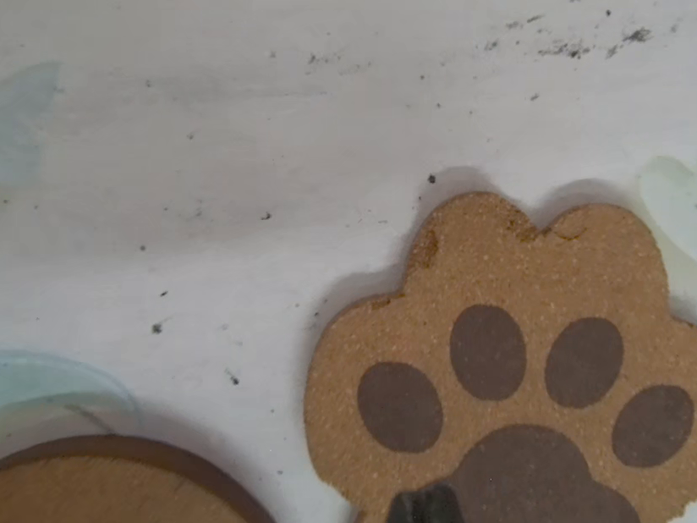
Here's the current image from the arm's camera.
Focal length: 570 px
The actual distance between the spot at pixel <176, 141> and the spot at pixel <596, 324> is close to twelve centimetres.
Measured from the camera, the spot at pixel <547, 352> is fifteen centimetres away.
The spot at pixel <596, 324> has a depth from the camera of fifteen centimetres.
